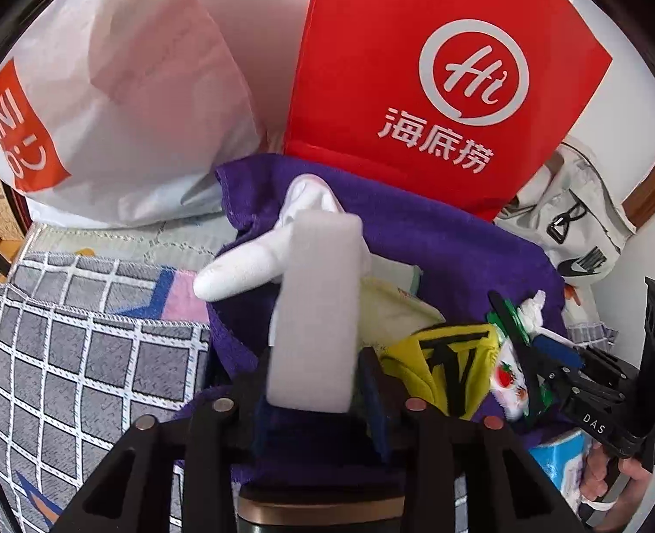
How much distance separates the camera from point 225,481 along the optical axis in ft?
0.146

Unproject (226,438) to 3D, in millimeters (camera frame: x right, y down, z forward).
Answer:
(-29, 48, 59)

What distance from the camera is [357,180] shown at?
0.205 metres

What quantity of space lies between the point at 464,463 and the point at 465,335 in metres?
0.090

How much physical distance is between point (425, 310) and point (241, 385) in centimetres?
10.4

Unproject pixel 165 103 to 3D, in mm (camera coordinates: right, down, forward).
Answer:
(-81, -85, 98)

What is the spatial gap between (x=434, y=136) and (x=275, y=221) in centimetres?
13.4

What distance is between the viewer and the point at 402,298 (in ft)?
0.461

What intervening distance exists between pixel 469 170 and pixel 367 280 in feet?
0.472

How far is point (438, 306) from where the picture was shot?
0.204 metres

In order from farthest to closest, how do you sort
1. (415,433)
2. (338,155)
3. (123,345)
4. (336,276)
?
(338,155)
(123,345)
(336,276)
(415,433)

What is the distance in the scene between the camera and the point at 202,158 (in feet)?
0.492

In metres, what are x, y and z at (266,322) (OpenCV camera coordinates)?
(-0.035, 0.032, 0.148)

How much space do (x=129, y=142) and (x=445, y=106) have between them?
0.196m

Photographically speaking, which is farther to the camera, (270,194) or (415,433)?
(270,194)

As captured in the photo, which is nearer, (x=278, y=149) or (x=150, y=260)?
(x=150, y=260)

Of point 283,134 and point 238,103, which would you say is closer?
point 238,103

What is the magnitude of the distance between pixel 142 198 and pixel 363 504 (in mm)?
208

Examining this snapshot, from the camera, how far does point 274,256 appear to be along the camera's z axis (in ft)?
0.416

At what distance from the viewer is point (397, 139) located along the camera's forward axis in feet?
0.589

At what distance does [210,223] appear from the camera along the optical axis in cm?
19.3

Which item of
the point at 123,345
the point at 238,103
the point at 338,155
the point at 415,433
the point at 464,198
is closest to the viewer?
the point at 415,433

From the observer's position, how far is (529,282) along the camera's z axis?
0.241 m
